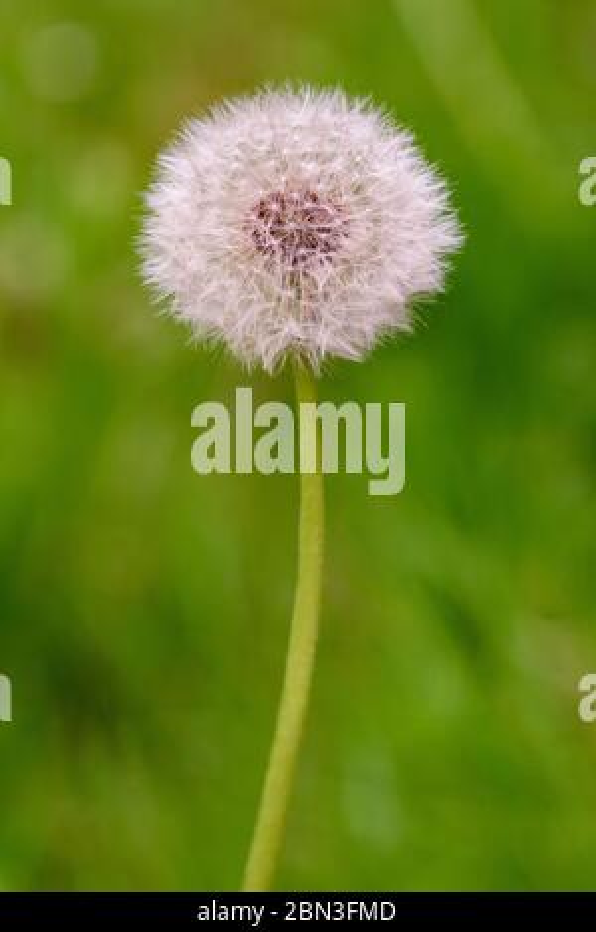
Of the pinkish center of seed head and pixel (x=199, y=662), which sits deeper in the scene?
pixel (x=199, y=662)
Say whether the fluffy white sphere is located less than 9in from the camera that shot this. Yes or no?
no
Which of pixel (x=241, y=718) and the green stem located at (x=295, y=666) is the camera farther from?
pixel (x=241, y=718)
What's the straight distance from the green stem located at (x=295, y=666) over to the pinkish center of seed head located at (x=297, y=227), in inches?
2.7in
